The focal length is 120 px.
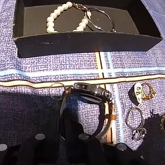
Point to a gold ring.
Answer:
(147, 91)

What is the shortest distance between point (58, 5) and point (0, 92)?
0.153 metres

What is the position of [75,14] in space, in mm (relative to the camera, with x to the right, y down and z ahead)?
(-7, -103, 166)

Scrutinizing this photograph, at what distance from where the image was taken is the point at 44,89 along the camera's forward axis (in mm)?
126

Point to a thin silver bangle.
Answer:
(100, 17)

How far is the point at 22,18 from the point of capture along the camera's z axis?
13.6cm

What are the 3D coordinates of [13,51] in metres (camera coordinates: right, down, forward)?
(-0.083, -0.038, 0.127)

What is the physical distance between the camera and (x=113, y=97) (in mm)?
146

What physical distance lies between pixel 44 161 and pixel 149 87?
0.535 ft

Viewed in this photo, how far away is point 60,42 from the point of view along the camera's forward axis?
0.388ft

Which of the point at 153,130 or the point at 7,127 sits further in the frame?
the point at 153,130

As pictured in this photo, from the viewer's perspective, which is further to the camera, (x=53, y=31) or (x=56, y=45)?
(x=53, y=31)

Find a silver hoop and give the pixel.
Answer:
(134,118)

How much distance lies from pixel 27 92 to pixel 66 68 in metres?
0.052

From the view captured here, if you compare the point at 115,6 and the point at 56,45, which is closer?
the point at 56,45

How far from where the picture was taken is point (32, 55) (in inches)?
5.16

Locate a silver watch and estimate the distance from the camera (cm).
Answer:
[90, 92], 11.5 cm

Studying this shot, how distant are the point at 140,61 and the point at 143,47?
2.2cm

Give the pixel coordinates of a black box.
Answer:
(82, 43)

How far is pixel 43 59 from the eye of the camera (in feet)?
0.450

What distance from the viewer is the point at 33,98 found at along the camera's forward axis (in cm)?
12.0

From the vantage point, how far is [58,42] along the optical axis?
0.388 feet
